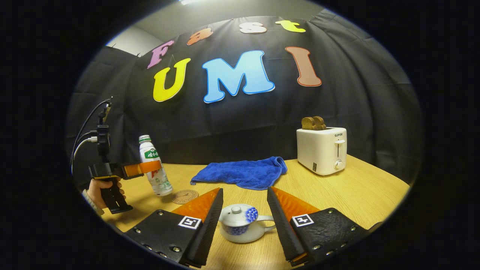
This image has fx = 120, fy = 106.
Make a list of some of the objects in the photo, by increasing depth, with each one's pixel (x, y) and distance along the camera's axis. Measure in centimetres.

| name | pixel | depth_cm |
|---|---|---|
| round brown coaster | [182, 197] | 27.8 |
| white toaster | [323, 152] | 29.1 |
| blue towel | [260, 174] | 38.3 |
| brown letter I | [308, 77] | 50.1 |
| blue letter M | [249, 64] | 53.4 |
| yellow letter U | [160, 94] | 61.9 |

